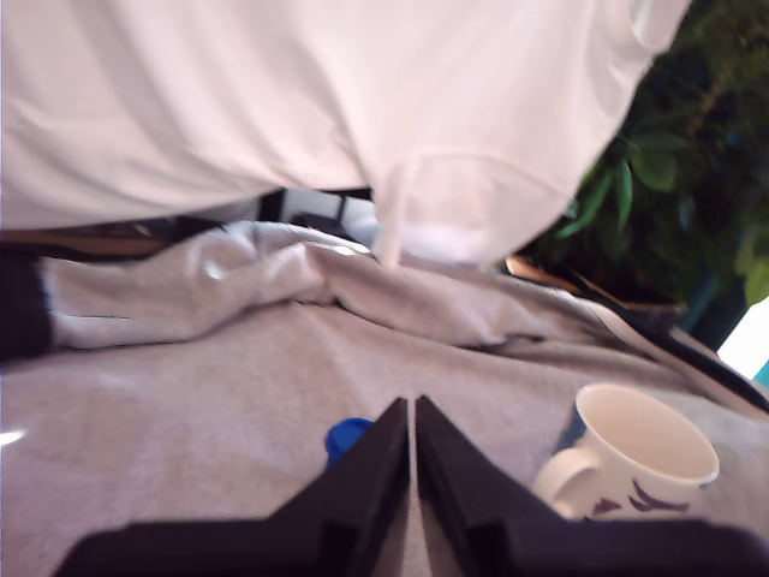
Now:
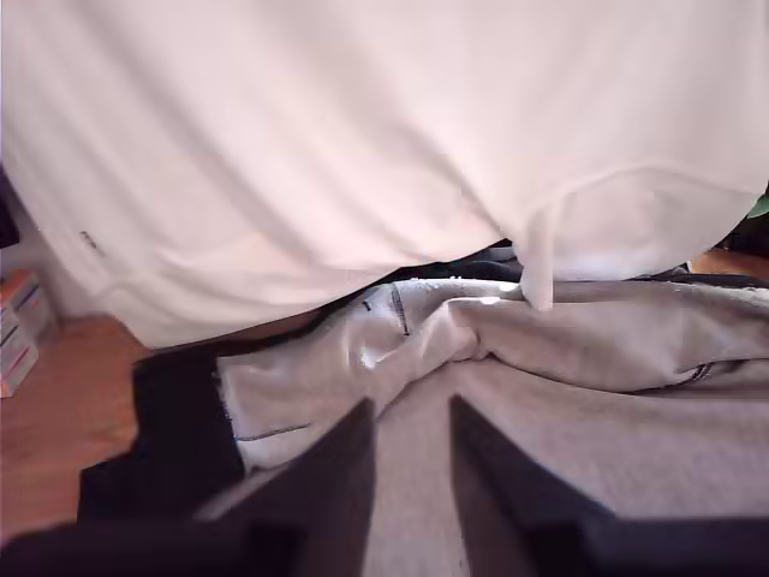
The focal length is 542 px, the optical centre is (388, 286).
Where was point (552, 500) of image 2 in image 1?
on the gripper
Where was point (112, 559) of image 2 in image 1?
on the gripper
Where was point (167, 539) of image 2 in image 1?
on the gripper
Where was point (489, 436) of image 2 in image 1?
on the gripper
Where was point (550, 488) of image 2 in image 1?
on the gripper
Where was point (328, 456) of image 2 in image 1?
on the gripper
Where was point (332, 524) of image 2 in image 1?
on the gripper
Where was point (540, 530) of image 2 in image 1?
on the gripper
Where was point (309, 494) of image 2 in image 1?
on the gripper
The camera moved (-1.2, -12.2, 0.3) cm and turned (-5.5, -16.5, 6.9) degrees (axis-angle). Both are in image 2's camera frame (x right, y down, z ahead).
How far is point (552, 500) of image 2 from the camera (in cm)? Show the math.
Same point in image 1: it moves with the camera, so can't triangulate
Depth ≈ 8.3 cm
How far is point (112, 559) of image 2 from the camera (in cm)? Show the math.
Same point in image 1: it moves with the camera, so can't triangulate
Depth ≈ 5.4 cm
